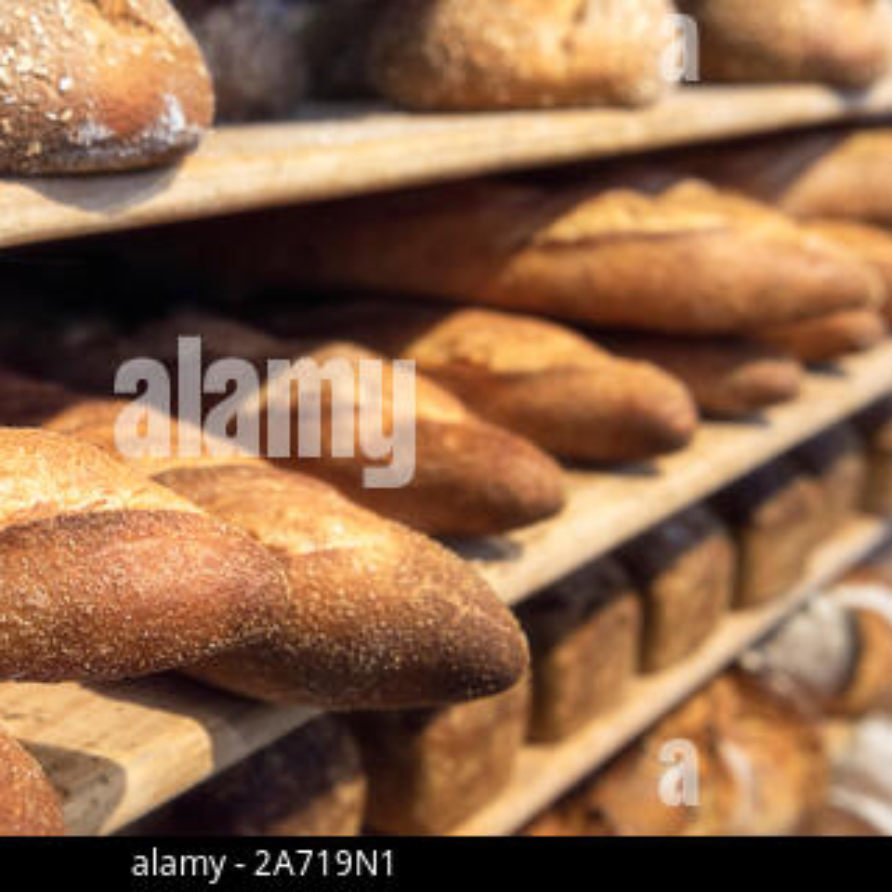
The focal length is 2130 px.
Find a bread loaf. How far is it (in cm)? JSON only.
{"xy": [327, 553], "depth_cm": 83.9}
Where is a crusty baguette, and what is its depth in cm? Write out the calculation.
Position in the image: (561, 255)
Endpoints: (171, 238), (873, 271)
Size in pixels = √((873 - 171)² + (271 - 238)²) = 703 px
Real size ≈ 35.7 cm
Distance = focal length · real size / size in pixels = 2130 · 35.7 / 703 = 108.2 cm
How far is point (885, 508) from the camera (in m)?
1.459
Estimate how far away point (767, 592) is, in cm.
128.7
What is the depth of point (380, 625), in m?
0.833
